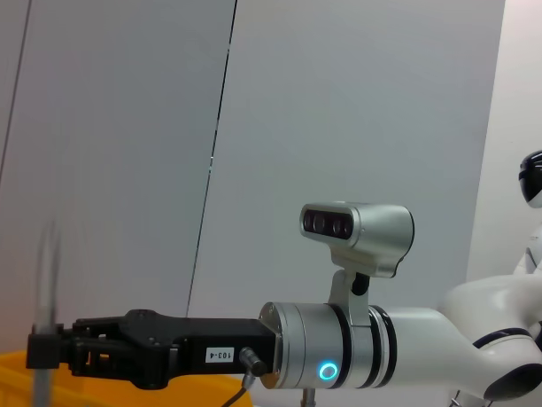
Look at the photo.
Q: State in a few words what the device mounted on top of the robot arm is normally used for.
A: Capturing images or depth
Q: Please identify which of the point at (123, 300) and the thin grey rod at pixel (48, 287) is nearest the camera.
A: thin grey rod at pixel (48, 287)
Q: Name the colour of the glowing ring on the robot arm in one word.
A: Blue
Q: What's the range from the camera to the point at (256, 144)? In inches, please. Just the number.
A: 33.2
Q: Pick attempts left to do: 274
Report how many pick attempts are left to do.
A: There are 274 pick attempts left to do.
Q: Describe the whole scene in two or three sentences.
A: A white and silver robot arm reaches in from the right, with a camera mounted on top and a black gripper at its end. The gripper is by a blurry, thin grey upright object, and part of a yellow-orange container shows at the lower left. Plain pale grey panels fill the background.
